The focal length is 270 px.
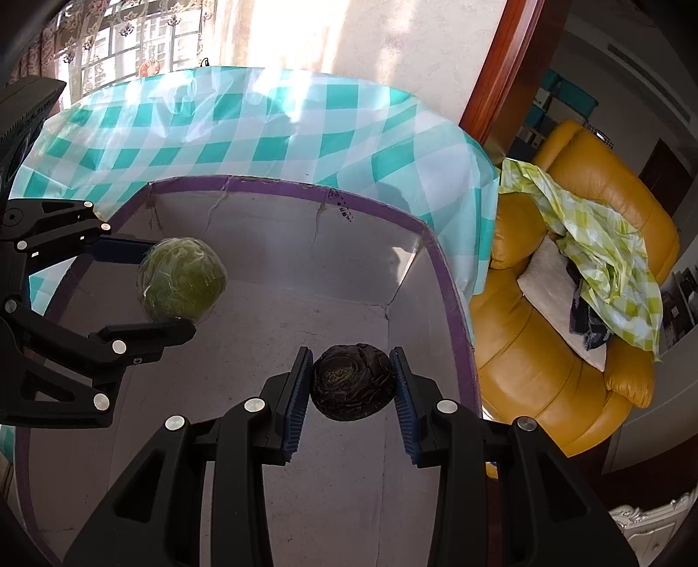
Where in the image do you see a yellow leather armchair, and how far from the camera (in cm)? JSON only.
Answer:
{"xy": [534, 363], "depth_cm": 56.7}

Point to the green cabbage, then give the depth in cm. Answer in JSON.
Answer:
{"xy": [182, 278], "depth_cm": 11.6}

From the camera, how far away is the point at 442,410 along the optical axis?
0.235 feet

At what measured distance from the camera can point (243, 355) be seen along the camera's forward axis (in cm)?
21.9

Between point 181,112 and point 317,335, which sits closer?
point 317,335

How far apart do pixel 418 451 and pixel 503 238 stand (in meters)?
0.71

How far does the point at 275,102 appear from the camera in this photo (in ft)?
1.28

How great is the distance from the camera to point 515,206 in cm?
67.6

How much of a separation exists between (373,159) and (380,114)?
6.33 inches

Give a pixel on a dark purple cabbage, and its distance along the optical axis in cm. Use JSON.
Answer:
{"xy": [351, 382], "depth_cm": 10.1}

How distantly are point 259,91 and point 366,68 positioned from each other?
402 millimetres

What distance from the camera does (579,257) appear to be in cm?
61.8

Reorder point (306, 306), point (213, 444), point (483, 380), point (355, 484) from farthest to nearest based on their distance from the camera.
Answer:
1. point (483, 380)
2. point (306, 306)
3. point (355, 484)
4. point (213, 444)

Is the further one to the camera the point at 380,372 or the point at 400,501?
the point at 400,501

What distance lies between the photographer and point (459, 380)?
0.13m

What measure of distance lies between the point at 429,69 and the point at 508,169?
1.282 ft

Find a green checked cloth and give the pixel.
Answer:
(605, 244)

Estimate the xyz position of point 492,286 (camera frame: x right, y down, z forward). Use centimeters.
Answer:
(37.4, -0.8, 64.2)

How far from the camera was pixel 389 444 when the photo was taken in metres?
0.19

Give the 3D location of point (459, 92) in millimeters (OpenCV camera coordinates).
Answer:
(245, -444, 448)

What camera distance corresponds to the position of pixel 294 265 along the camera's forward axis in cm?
25.4
